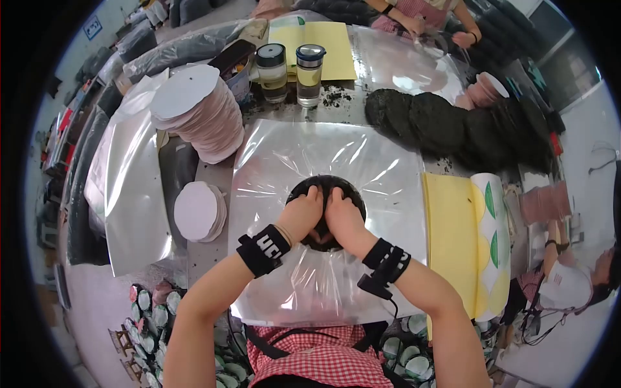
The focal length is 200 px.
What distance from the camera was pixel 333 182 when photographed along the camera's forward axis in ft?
1.502

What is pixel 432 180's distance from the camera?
0.521m

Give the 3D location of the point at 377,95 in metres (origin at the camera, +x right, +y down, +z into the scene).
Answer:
(0.159, -0.355, 0.556)

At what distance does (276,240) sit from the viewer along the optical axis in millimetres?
330

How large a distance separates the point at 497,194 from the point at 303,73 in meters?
0.700

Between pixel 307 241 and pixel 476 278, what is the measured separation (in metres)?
0.544

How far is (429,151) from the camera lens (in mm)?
524

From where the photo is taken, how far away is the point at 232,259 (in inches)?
11.50

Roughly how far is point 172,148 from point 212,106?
1.016 feet

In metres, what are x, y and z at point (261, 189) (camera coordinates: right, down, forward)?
(-0.154, -0.038, 0.439)

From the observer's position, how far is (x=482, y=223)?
1.586ft

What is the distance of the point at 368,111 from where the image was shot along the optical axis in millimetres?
548

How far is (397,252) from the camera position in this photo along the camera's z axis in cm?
33.8

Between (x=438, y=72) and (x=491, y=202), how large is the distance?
79.1cm

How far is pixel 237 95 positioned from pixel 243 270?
0.480m

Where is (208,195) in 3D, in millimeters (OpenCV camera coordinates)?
(-289, -26, 417)

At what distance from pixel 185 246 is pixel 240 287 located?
0.876 feet

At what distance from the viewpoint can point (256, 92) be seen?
1.737 ft
